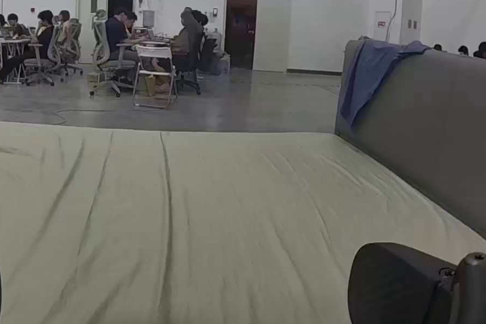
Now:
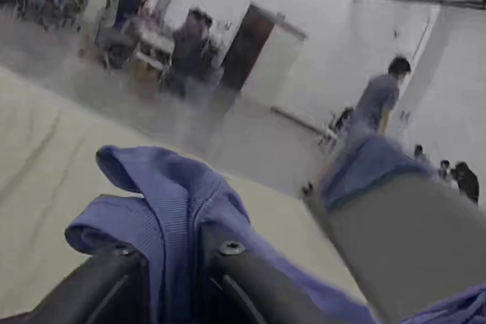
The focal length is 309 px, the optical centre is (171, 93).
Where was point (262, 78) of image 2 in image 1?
[268, 47]
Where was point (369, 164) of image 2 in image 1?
[371, 69]
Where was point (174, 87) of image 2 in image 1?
[188, 88]
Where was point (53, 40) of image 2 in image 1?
[62, 92]
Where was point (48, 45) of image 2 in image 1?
[59, 98]
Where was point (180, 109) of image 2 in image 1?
[202, 107]
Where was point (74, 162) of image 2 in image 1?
[106, 168]
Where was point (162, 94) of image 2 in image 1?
[179, 98]
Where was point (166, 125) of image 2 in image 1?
[195, 124]
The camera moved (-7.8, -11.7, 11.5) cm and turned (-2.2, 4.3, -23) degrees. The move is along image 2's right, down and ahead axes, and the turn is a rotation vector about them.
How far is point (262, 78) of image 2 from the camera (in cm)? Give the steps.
Same point in image 1: (268, 47)
Lens distortion: small
Without the rotation = (268, 47) rotated by (2.2, -4.3, 23) degrees = (256, 73)
Disparity in x = 256 - 262 = -6 px, too small to triangulate
Depth by eye ≈ 746.7 cm
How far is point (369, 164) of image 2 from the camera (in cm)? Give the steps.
Same point in image 1: (371, 69)
Lens distortion: too large to triangulate
Depth by eye ≈ 113.8 cm
